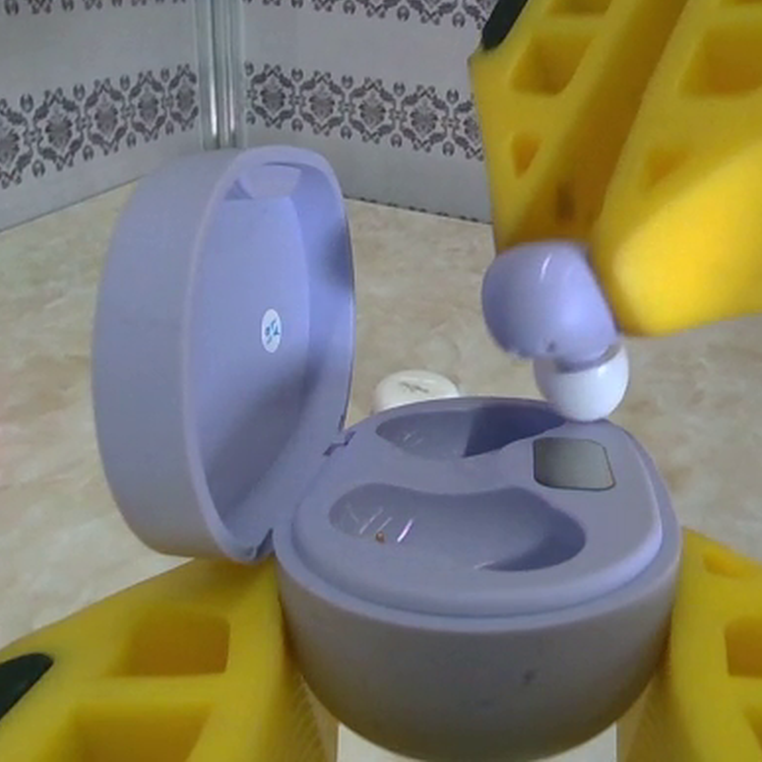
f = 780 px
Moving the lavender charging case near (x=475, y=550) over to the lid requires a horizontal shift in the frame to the left.
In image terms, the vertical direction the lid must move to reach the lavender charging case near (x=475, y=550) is down.
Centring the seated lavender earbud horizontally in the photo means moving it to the left.
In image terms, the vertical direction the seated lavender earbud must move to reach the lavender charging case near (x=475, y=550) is down.
